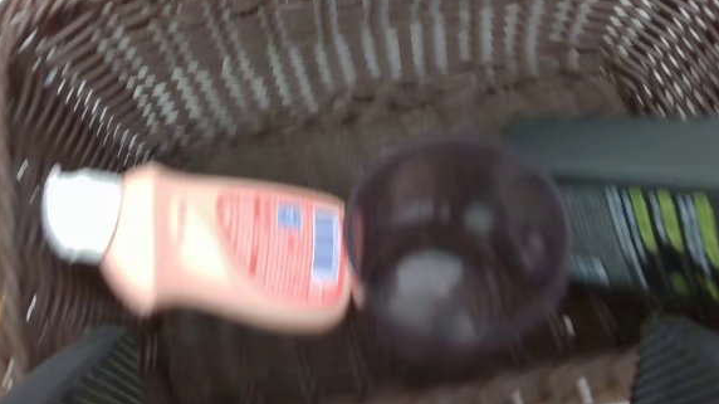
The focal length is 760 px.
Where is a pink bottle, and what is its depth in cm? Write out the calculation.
Position in the image: (248, 252)
Edge pixels: (45, 227), (346, 262)
Apparent size = √((346 - 45)² + (262 - 227)²) = 303 px
Real size ≈ 10.5 cm
Distance from the camera = focal length · real size / apparent size = 760 · 10.5 / 303 = 26.3 cm
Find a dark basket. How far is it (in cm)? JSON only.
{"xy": [287, 57], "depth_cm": 32.5}
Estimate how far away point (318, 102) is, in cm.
35.1
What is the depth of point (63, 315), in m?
0.257
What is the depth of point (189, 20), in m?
0.299
